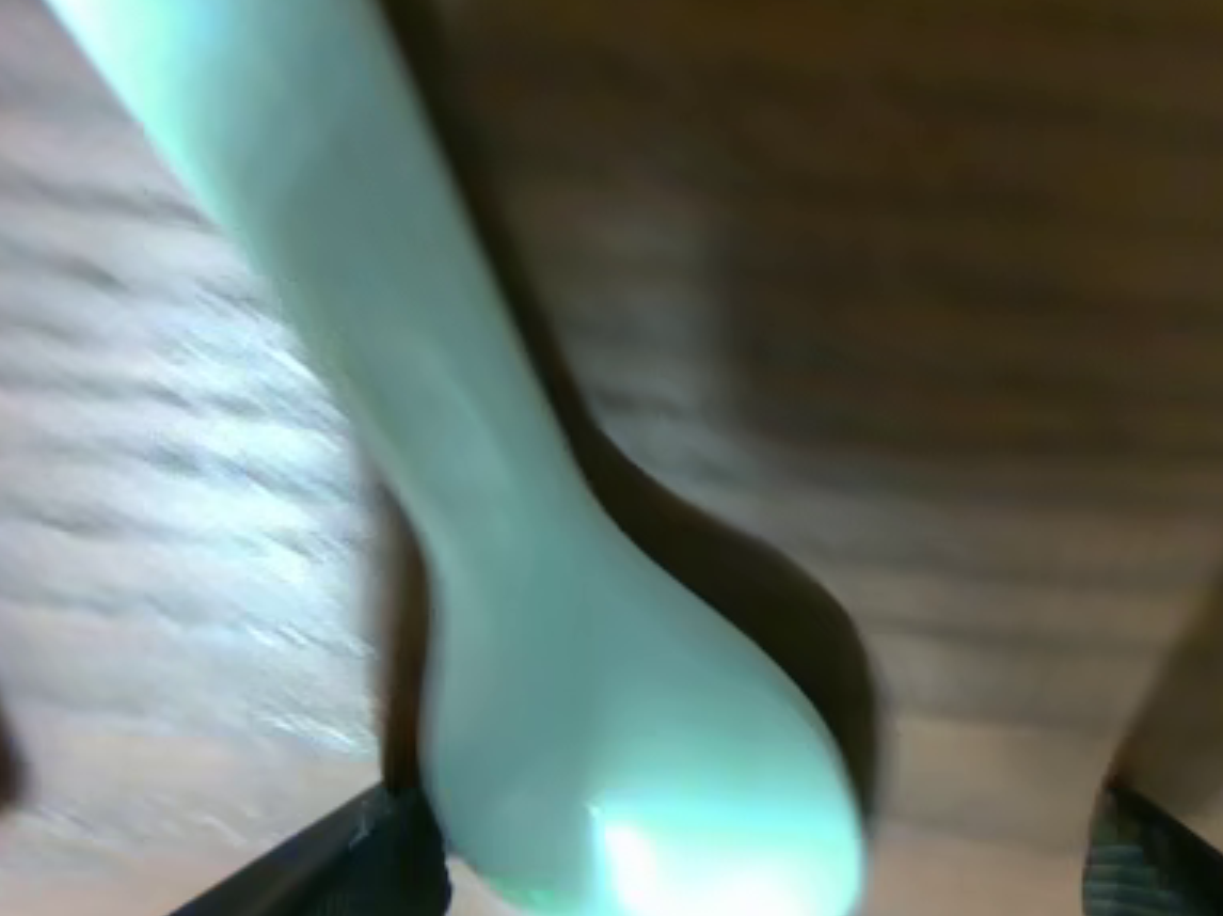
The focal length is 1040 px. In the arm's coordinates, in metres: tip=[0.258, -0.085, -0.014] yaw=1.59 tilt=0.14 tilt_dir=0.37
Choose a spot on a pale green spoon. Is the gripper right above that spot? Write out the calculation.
Pale green spoon: pixel (635, 770)
Where the gripper would land: (747, 870)
Offset right in the image ≈ -0.009 m
Offset up in the image ≈ 0.013 m
Image right, in the arm's axes = (cos(yaw), sin(yaw)) = (cos(1.59), sin(1.59)) = (-0.019, 1.000)
Image up, in the arm's axes = (-sin(yaw), cos(yaw)) = (-1.000, -0.019)
Move = offset right × image right + offset up × image up = -0.009 × (-0.019, 1.000) + 0.013 × (-1.000, -0.019) = (-0.013, -0.009) m
Goal = tip + move = (0.258, -0.085) + (-0.013, -0.009) = (0.245, -0.094) m
Distance to move = √((-0.013)² + (-0.009)²) = 0.016 m
Lined up (within 0.02 m)? 0.016 < 0.02, so yes
